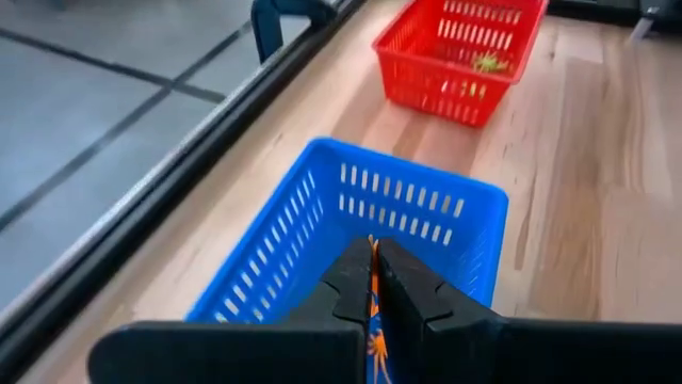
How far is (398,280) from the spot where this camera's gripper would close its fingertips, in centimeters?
3.4

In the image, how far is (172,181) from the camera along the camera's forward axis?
0.814ft

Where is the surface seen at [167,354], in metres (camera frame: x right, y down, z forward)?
(-0.018, 0.016, 0.034)

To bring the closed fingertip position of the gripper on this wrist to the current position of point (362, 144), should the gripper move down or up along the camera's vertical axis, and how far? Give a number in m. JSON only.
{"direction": "up", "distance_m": 0.060}

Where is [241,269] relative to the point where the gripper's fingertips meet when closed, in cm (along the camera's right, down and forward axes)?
(-5.9, 1.7, 5.5)

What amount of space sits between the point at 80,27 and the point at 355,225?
297.7 cm

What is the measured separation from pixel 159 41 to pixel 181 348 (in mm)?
2616

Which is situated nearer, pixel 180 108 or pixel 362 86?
pixel 362 86

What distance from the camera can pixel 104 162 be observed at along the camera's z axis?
150.1cm

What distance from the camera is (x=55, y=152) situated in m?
1.555

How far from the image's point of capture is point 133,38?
86.11 inches

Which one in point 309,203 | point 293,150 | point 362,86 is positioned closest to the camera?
point 309,203

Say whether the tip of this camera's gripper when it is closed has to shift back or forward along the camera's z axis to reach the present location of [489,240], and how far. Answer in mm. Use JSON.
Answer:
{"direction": "forward", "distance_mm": 56}

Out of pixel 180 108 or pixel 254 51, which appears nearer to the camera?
pixel 180 108

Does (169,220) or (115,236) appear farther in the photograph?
(169,220)

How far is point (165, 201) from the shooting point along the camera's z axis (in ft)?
0.800

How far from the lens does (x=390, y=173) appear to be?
0.197m

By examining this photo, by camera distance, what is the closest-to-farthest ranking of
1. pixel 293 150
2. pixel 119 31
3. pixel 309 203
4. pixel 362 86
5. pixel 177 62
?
pixel 309 203 → pixel 293 150 → pixel 362 86 → pixel 177 62 → pixel 119 31

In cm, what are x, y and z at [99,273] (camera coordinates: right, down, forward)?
(-15.0, 4.9, 21.1)

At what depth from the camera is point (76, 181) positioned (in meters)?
1.436

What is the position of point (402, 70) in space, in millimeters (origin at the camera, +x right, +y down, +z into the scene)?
(48, -99, 277)

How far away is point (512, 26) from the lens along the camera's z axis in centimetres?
33.5

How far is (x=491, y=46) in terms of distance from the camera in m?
0.353

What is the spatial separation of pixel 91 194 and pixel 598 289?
167.2 centimetres

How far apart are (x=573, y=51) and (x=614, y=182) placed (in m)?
0.184

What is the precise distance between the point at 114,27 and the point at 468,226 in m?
2.887

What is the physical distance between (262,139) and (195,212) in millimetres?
84
